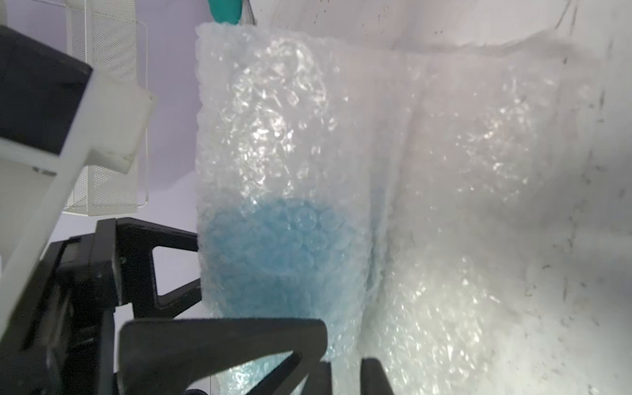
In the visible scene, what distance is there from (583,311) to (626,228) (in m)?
0.028

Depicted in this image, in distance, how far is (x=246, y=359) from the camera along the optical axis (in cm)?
12.7

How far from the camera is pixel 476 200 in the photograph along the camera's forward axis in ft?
0.428

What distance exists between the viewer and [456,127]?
138mm

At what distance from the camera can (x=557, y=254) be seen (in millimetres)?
103

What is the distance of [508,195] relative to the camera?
118mm

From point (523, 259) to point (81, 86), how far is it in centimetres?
17.4

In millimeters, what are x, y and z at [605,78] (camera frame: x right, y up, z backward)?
(88, 33, -90)

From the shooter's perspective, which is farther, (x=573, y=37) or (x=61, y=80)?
(x=61, y=80)

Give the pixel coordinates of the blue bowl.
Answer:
[275, 252]

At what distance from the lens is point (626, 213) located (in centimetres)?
8.6

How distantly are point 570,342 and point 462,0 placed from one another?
131 mm

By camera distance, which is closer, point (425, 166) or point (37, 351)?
point (37, 351)

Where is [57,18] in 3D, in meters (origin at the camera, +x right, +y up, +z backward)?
(-0.425, 0.278, -0.568)

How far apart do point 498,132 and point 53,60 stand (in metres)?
0.166

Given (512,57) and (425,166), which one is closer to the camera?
(512,57)

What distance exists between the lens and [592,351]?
0.311ft

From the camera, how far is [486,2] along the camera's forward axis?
0.405 feet
